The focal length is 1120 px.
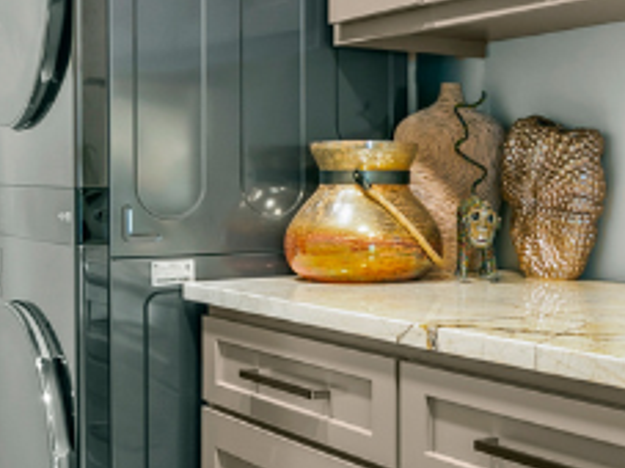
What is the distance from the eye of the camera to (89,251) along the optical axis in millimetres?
2075

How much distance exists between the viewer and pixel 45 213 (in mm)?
2227

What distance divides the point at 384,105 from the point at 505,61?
274 millimetres

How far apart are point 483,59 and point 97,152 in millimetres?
843

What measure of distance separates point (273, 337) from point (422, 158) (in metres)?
0.61

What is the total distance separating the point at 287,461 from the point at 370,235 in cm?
46

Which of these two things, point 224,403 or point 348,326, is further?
point 224,403

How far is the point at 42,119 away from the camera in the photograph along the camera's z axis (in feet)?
7.32

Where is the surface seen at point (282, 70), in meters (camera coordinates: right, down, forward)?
(-0.05, -0.31, 2.23)

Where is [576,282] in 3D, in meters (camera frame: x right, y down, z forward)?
(0.50, 0.09, 2.07)

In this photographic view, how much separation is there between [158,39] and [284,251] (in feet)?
1.47

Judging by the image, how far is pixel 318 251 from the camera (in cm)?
206

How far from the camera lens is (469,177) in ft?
7.53

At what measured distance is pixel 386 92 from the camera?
7.82 ft

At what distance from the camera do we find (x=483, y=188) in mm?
2281

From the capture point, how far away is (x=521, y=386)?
1246 millimetres

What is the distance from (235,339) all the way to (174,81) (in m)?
0.48

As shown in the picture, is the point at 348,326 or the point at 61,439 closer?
the point at 348,326

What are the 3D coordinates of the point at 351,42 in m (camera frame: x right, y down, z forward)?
(0.08, -0.37, 2.22)

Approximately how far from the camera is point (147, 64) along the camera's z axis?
2.08 metres
